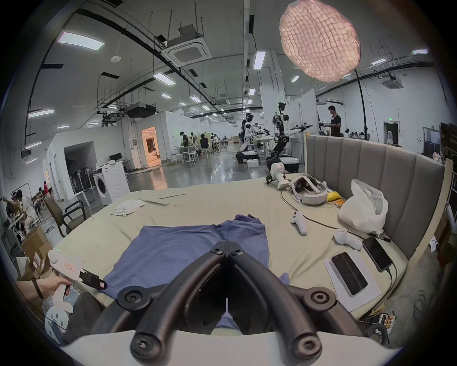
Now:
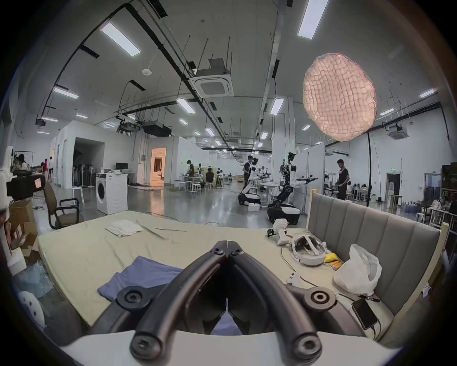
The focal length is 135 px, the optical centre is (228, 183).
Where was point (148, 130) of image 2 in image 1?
[133, 114]
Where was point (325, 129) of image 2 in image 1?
[310, 72]
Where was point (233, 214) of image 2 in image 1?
[234, 173]
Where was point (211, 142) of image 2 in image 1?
[199, 109]
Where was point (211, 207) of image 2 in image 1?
[212, 172]
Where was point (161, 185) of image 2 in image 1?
[159, 163]
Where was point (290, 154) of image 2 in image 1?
[280, 104]
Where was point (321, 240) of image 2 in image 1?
[321, 180]
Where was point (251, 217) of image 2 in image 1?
[252, 173]
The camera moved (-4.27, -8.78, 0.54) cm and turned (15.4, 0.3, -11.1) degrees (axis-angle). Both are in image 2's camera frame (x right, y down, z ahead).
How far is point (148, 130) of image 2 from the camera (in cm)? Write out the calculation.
Same point in image 1: (133, 114)
Lens distortion: too large to triangulate
Estimated depth ≈ 628.2 cm
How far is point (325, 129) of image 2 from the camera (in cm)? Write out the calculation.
Same point in image 1: (310, 72)
Lens distortion: too large to triangulate
Estimated depth ≈ 109.7 cm
